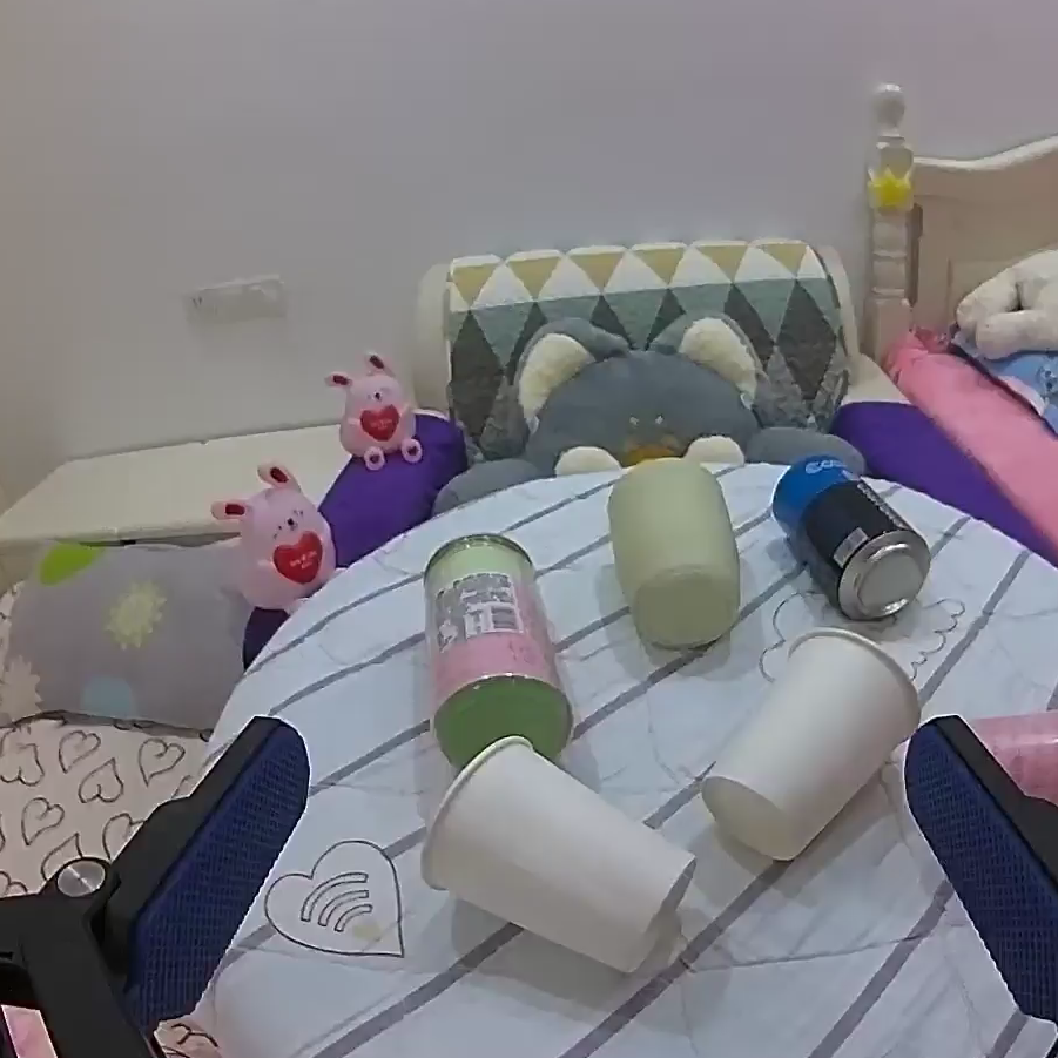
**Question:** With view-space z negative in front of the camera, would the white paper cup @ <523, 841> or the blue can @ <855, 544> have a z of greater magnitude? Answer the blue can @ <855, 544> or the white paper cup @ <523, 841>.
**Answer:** The blue can.

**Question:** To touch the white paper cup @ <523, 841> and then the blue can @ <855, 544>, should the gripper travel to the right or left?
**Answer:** Right.

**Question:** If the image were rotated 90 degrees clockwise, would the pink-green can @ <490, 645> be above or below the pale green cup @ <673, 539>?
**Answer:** Above.

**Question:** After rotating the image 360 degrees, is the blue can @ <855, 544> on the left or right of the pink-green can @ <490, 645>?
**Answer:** Right.

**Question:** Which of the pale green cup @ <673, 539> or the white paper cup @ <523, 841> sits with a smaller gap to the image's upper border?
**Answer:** The pale green cup.

